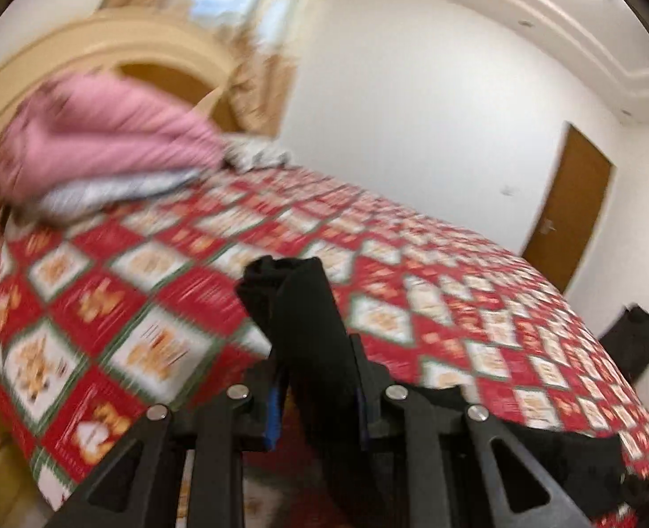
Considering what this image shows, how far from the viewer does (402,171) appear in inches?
83.48

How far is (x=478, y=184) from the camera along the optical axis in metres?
2.058

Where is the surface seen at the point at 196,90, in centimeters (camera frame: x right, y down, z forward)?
(-52.5, -72.4, 87.0)

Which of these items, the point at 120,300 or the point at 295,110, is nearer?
the point at 120,300

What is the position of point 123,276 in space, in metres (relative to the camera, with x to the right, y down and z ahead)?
(-0.227, 0.013, 0.248)

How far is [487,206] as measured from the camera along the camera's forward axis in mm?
2106

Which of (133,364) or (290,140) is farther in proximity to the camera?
(290,140)

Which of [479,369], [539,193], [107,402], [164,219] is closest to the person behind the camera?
[107,402]

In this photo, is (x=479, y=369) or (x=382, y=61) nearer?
(x=479, y=369)

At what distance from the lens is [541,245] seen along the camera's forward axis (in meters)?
2.055

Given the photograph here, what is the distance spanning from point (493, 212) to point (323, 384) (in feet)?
8.520

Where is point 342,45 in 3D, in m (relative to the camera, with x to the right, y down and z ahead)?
(0.163, -1.866, 1.761)

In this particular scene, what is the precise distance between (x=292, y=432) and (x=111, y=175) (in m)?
0.482

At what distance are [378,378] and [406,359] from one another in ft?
0.730

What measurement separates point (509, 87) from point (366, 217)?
7.565ft

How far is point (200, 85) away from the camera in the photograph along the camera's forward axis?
871 mm

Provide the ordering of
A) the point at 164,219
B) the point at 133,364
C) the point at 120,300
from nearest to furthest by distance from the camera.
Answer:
the point at 133,364
the point at 120,300
the point at 164,219

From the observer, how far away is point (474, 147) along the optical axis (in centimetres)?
194.8

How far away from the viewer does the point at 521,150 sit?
1.857 meters

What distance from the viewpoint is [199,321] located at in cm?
24.0

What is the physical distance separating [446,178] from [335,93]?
117.3 centimetres

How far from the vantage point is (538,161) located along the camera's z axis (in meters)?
1.846

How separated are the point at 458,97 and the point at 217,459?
258.3 cm
